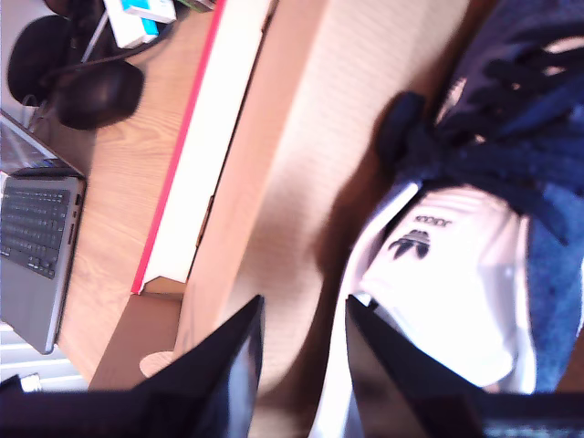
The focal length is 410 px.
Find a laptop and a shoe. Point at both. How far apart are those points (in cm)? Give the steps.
Laptop: pixel (43, 187), depth ≈ 61.5 cm
Shoe: pixel (475, 230), depth ≈ 12.6 cm
Gap across the image ≈ 43.1 cm
Depth gap = 61.5 - 12.6 = 48.9 cm
Distance = sqrt(gap across the image^2 + depth gap^2) = sqrt(43.1^2 + 48.9^2) = 65.2 cm
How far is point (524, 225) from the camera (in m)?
0.117
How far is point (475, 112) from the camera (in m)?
0.150
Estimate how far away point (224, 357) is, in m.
0.091
